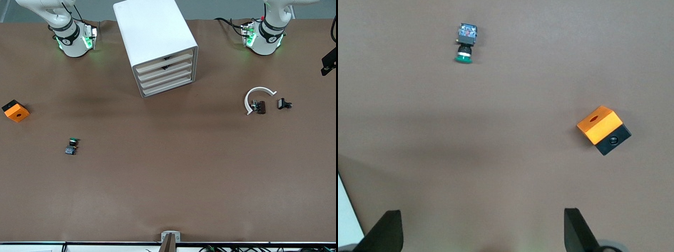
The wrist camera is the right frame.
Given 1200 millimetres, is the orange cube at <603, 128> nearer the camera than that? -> Yep
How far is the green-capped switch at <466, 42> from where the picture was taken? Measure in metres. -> 0.572 metres
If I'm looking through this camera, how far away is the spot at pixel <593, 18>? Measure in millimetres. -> 582 millimetres
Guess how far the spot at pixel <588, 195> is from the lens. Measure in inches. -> 26.6 inches
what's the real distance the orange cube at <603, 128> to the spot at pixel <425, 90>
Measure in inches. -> 15.6 inches
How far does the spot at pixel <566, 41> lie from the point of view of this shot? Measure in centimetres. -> 59.4 centimetres
